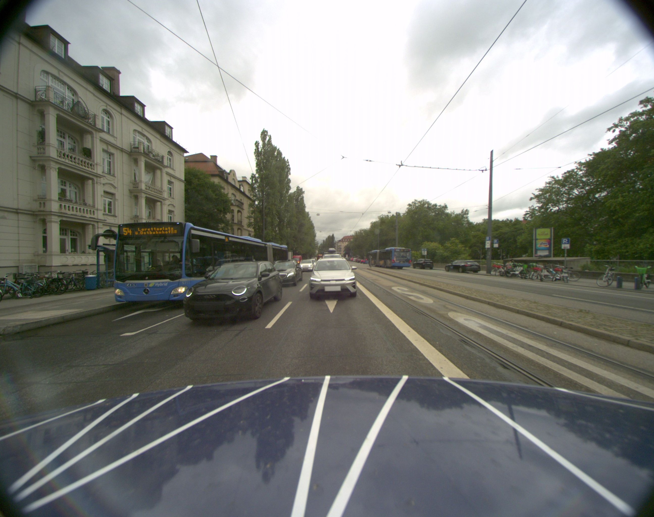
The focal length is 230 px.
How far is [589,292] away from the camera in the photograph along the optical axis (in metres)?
10.9

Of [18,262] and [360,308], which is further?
[18,262]

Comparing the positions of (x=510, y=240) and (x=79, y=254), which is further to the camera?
(x=510, y=240)

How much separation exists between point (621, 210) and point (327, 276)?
145ft

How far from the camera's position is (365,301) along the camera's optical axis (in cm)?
842

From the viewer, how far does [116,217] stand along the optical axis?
21.9 meters

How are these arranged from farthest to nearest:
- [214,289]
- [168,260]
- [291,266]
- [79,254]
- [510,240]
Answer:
[510,240] > [79,254] > [291,266] > [168,260] > [214,289]

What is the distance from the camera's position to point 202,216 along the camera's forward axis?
1313 inches

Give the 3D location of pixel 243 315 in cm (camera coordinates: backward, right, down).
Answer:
(-535, -197, 126)

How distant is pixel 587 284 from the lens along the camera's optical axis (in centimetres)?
1415

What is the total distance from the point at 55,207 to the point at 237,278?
1855cm

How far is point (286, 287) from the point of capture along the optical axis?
13332 millimetres

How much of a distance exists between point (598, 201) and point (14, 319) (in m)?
62.2

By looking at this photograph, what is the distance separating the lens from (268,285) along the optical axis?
23.9ft

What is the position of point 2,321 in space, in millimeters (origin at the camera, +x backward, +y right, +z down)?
(-6558, -9305, 1716)

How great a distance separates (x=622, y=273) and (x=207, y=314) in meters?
24.8

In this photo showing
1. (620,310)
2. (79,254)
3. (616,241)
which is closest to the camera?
(620,310)

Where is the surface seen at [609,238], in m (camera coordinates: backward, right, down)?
(-32.95, 40.36, -3.23)

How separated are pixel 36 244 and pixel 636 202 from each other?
6092cm

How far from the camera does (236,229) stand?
47134mm

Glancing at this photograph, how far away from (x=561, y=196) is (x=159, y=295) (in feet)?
187

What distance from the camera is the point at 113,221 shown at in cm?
2172

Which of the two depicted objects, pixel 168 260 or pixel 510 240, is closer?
pixel 168 260
